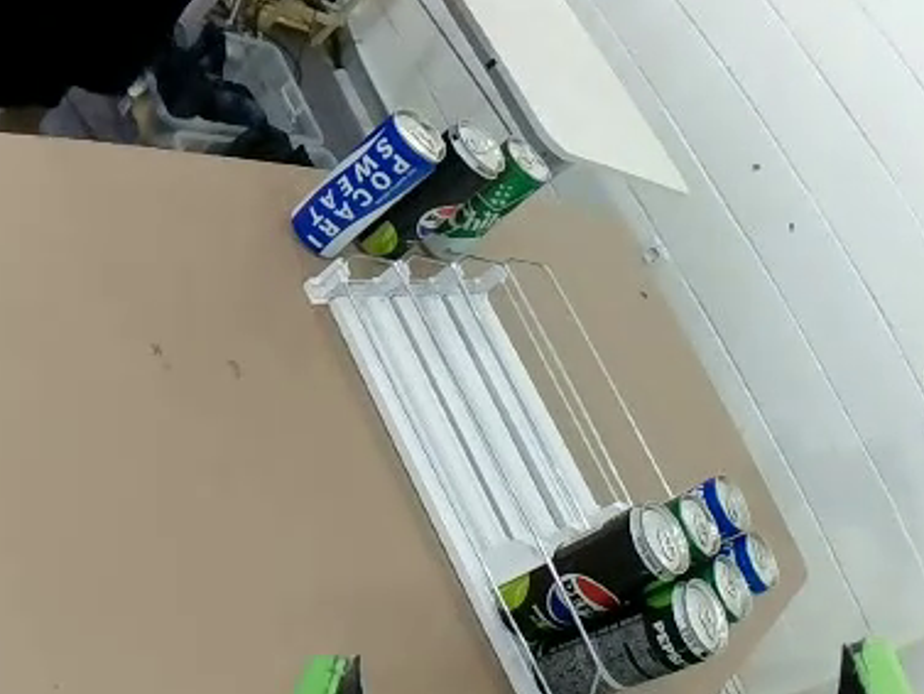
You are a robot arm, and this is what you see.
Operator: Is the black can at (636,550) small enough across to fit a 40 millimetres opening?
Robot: no
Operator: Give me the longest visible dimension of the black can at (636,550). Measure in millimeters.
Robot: 131 millimetres
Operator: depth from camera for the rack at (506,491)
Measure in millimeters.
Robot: 717 millimetres
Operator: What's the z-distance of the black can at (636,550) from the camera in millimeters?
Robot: 555 millimetres
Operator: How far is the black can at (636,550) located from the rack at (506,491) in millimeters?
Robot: 180 millimetres
